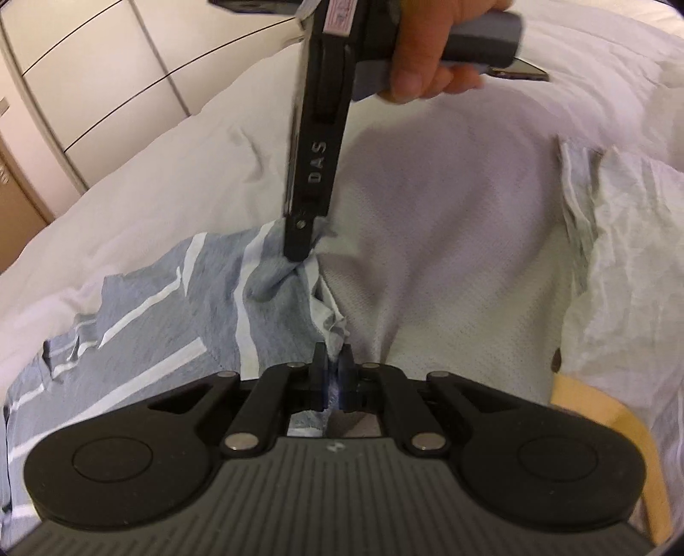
- Give the depth of the spot at (x=420, y=123) relative to the camera. Use millimeters. A rough figure will do. Just the number.
= 209
- whats closer to the camera the spot at (x=480, y=50) or the spot at (x=263, y=259)
= spot at (x=480, y=50)
- How far is the spot at (x=410, y=193) from where the picture was taken in millimeters? A rough figure will do. Just the number.
= 197
- What's the range from the camera to the spot at (x=142, y=489) in millimeters? A rough figure will do. Just the number.
= 40
- Can you tell how far the spot at (x=446, y=25) is from the camera in millimeters? A rough figure will do. Just the number.
= 111
